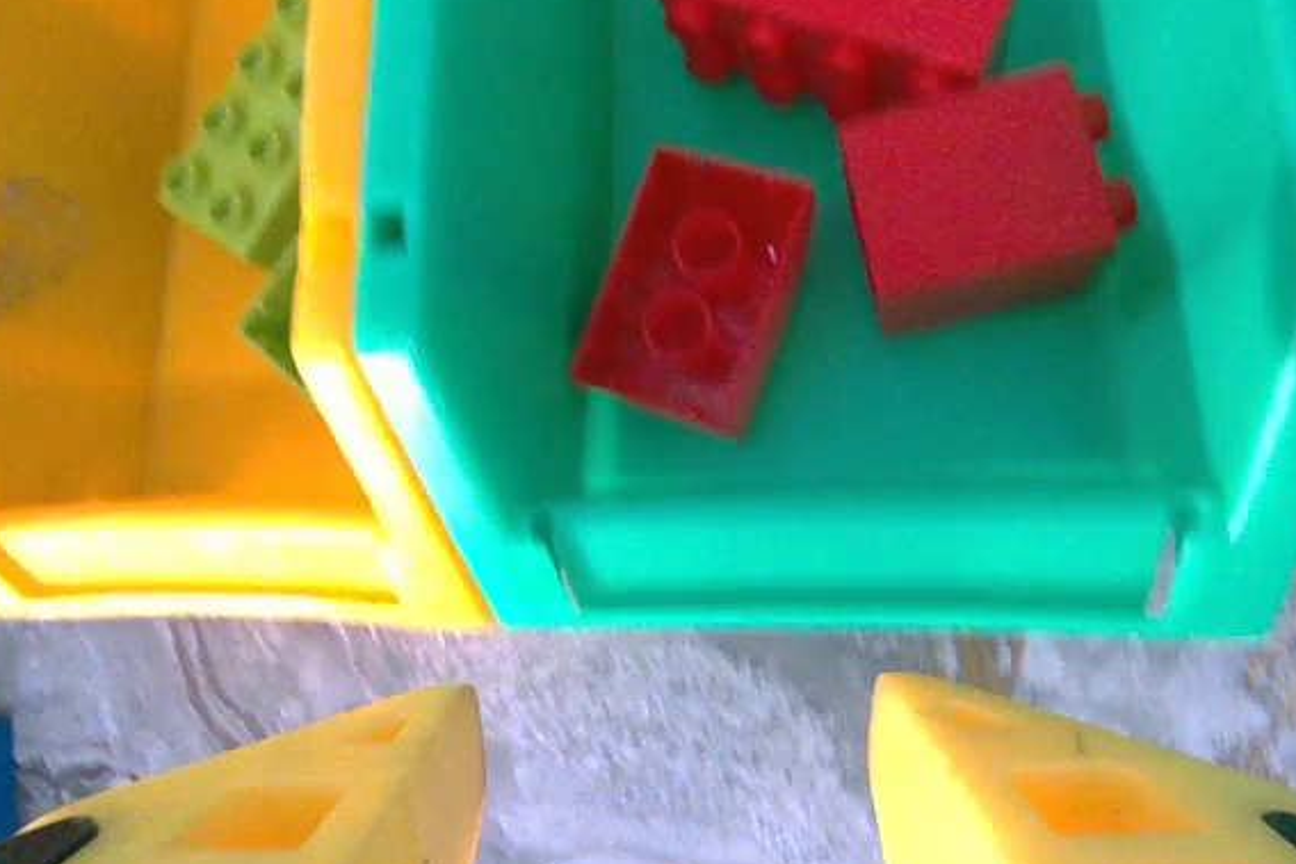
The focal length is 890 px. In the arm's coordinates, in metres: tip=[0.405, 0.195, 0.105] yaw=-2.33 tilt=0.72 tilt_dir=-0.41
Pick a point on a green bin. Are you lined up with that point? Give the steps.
Green bin: at (847, 550)
Where the gripper would land if it went straight down: (802, 659)
Error right in the image ≈ 0.015 m
Error up in the image ≈ 0.019 m
Image right, in the arm's axes = (cos(yaw), sin(yaw)) = (cos(-2.33), sin(-2.33)) = (-0.688, -0.725)
Image up, in the arm's axes = (-sin(yaw), cos(yaw)) = (0.725, -0.688)
Move = error right · image right + error up · image up = 0.015 · (-0.688, -0.725) + 0.019 · (0.725, -0.688) = (0.003, -0.024) m
Goal = tip + move = (0.405, 0.195) + (0.003, -0.024) = (0.408, 0.171) m
Length of the move = √(0.003² + (-0.024)²) = 0.024 m
Lined up (within 0.02 m)? 0.024 ≥ 0.02, so no
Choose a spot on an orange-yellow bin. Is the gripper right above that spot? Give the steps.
Orange-yellow bin: at (140, 545)
Where the gripper would land if it went straight down: (802, 659)
Error right in the image ≈ -0.118 m
Error up in the image ≈ 0.024 m
Image right, in the arm's axes = (cos(yaw), sin(yaw)) = (cos(-2.33), sin(-2.33)) = (-0.688, -0.725)
Image up, in the arm's axes = (-sin(yaw), cos(yaw)) = (0.725, -0.688)
Move = error right · image right + error up · image up = -0.118 · (-0.688, -0.725) + 0.024 · (0.725, -0.688) = (0.099, 0.069) m
Goal = tip + move = (0.405, 0.195) + (0.099, 0.069) = (0.504, 0.264) m
Length of the move = √(0.099² + 0.069²) = 0.121 m
Lined up (within 0.02 m)? 0.121 ≥ 0.02, so no
